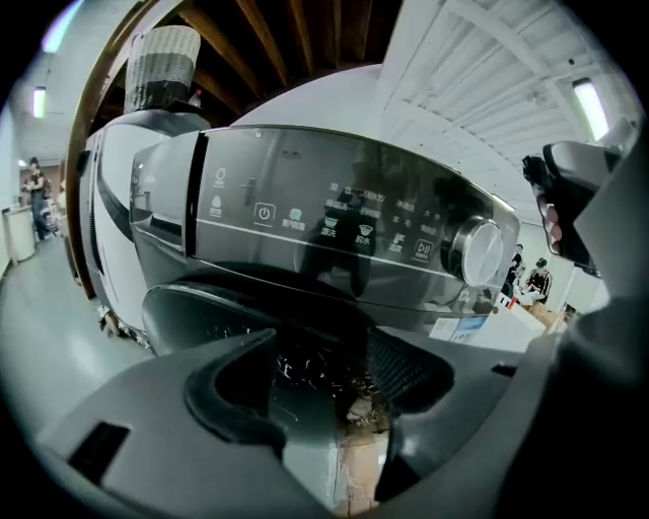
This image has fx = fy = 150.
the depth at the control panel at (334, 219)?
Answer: That's 11.6 centimetres.
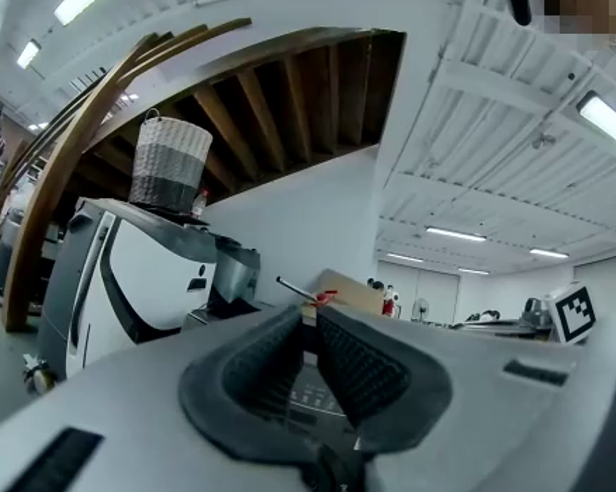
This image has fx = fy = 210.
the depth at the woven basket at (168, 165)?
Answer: That's 81.4 centimetres.
